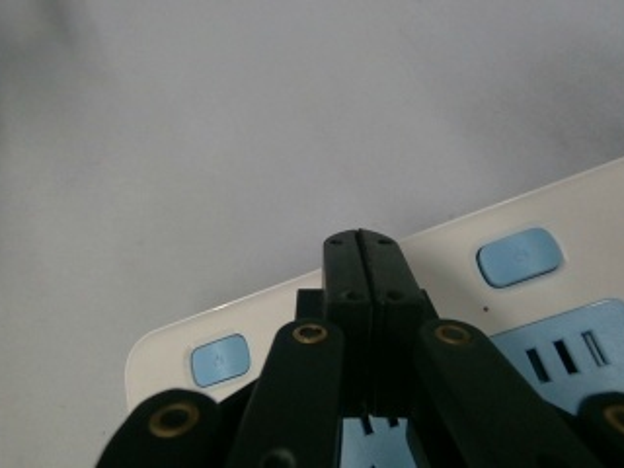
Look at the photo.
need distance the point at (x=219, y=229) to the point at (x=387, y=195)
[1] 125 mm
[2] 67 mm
2

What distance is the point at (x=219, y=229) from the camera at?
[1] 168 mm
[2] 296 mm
1

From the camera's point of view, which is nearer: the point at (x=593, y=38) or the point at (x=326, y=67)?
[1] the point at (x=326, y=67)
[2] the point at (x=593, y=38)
2

